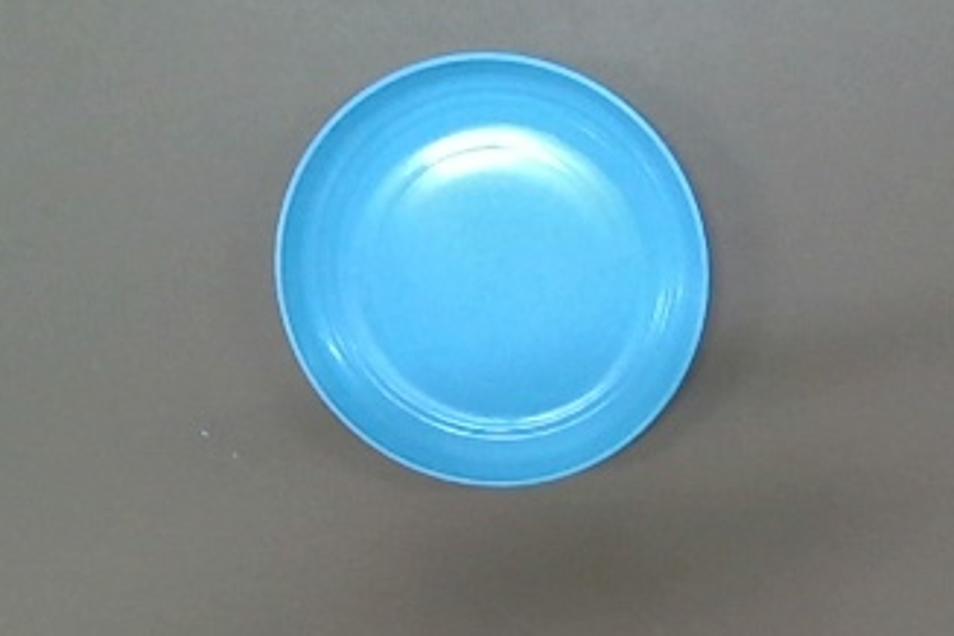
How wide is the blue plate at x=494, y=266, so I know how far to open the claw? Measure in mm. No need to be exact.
Roughly 197 mm.
